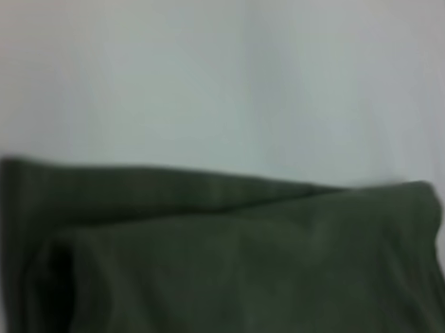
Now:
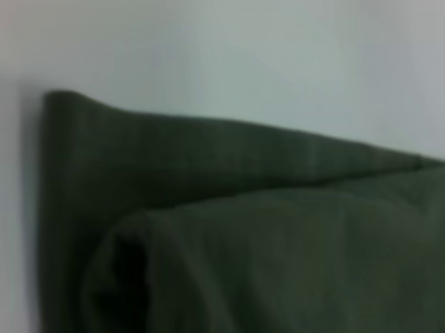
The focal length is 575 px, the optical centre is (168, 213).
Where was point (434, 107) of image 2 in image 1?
[323, 148]
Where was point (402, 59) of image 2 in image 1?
[293, 110]
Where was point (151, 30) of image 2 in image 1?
[83, 104]
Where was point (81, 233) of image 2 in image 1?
[33, 255]
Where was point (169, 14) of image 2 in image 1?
[97, 91]
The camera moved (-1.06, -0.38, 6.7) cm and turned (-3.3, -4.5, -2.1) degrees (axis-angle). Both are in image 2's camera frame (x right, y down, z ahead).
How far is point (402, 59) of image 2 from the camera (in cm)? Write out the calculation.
In image 1: (293, 110)
Lens distortion: small
With the camera's turn undone = (293, 110) rotated by (3.3, 4.5, 2.1) degrees = (348, 79)
Shift in x = 348 - 402 = -54 px
Pixels from centre = 348 - 168 = 180 px
Depth = (focal length * move right - pixels from centre * move ahead) / shift = (575 * (-1.06) - 180 * 6.7) / (-54) = (-609.5 - 1206) / (-54) = -1815.5 / (-54) = 33.6 cm
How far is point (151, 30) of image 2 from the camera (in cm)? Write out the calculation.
In image 1: (83, 104)
Lens distortion: small
With the camera's turn undone = (83, 104) rotated by (3.3, 4.5, 2.1) degrees = (133, 68)
Shift in y = 68 - 30 = 38 px
Pixels from centre = 68 - 213 = -145 px
Depth = (focal length * move down - pixels from centre * move ahead) / shift = (575 * (-0.38) - (-145) * 6.7) / 38 = (-218.5 - (-971.5)) / 38 = 753 / 38 = 19.8 cm
